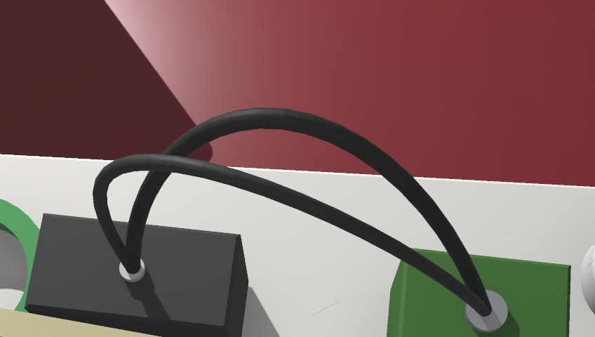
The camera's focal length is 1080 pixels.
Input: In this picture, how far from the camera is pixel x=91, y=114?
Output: 1461 millimetres.
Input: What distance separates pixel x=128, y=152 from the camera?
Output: 1442 millimetres.
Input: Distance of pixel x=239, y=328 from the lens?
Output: 626 millimetres.
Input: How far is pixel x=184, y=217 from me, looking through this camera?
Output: 676 millimetres.
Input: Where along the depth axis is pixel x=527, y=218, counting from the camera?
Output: 676 millimetres.
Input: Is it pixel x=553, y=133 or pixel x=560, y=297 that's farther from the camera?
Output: Pixel x=553, y=133.
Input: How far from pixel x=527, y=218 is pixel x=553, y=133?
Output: 805 millimetres.
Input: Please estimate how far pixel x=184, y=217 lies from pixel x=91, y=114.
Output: 818 millimetres.
